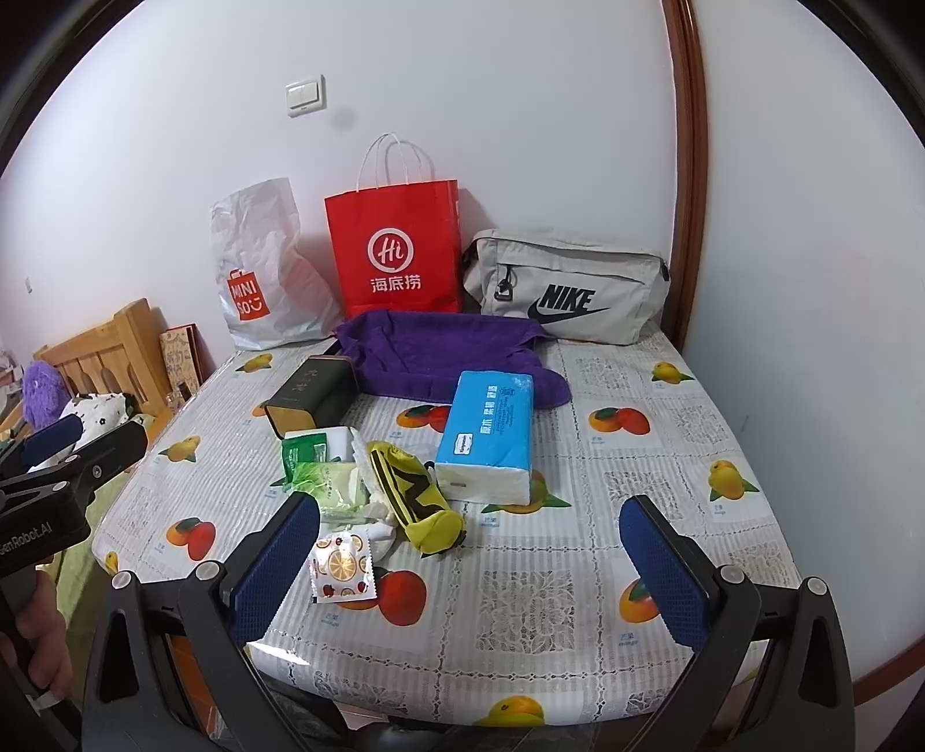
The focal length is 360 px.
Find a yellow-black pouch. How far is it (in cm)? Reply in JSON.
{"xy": [414, 498], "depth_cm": 28.7}
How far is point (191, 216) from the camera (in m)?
0.621
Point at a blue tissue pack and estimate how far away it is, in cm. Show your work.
Pixel: (489, 434)
Endpoints: (442, 435), (531, 439)
Apparent size = sqrt((531 - 442)^2 + (439 - 435)^2) = 89 px
Physical size ≈ 8.8 cm
Depth = focal length * physical size / apparent size = 360 * 8.8 / 89 = 35.6 cm
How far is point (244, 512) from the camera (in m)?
0.330
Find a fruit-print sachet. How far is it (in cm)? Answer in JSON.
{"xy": [341, 567], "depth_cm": 27.1}
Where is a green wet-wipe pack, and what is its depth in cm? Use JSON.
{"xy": [336, 489], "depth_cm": 29.5}
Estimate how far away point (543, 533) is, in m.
0.312
